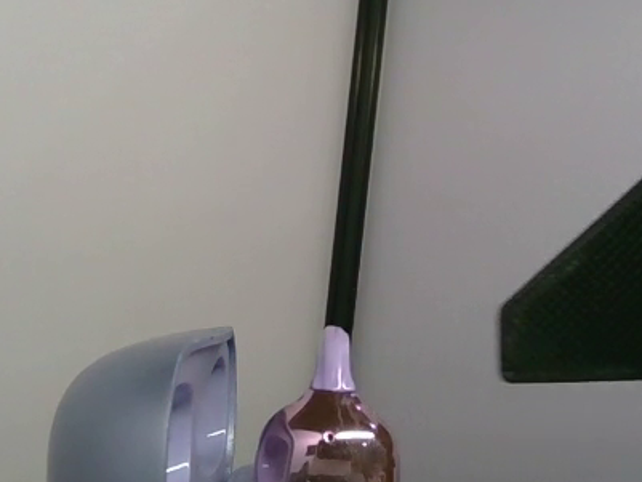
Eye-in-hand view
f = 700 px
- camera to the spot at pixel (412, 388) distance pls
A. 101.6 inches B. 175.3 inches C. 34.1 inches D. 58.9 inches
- C
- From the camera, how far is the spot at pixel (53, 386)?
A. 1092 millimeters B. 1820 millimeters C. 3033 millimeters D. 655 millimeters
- D
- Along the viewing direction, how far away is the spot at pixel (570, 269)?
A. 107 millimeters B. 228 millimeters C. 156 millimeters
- A
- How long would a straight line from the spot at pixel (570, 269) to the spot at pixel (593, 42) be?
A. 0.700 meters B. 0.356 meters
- A
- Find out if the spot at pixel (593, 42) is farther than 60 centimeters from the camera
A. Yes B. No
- A
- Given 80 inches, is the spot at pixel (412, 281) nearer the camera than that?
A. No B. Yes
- B
